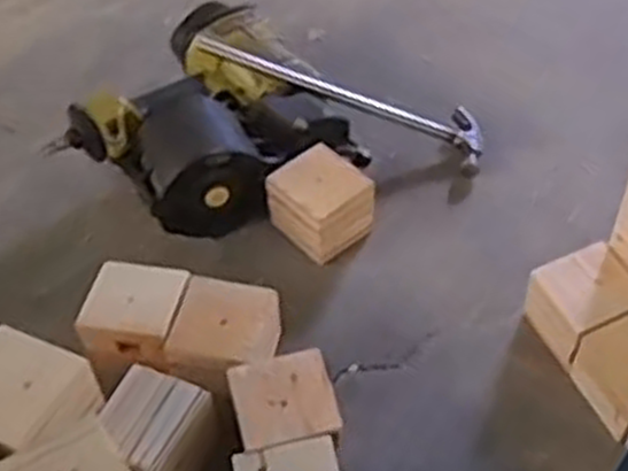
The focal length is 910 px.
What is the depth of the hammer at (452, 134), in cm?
114.5
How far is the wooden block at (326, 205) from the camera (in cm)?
108.0
